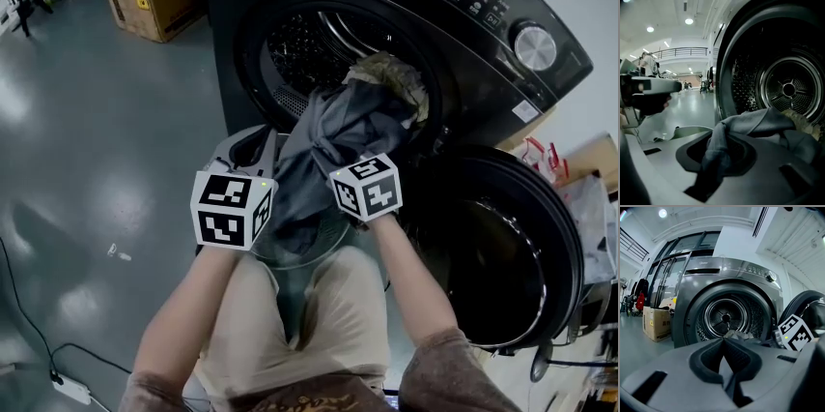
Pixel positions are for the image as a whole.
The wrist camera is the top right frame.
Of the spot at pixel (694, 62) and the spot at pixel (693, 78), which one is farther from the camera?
The spot at pixel (693, 78) sits farther back.
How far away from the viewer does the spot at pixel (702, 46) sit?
Around 3.71m.
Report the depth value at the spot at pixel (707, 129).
I'd estimate 0.27m.
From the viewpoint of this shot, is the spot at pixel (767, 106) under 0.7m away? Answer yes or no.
Yes.
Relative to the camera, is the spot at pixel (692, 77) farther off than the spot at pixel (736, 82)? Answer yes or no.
Yes.
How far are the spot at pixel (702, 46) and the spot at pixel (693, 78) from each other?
3.04m or so.
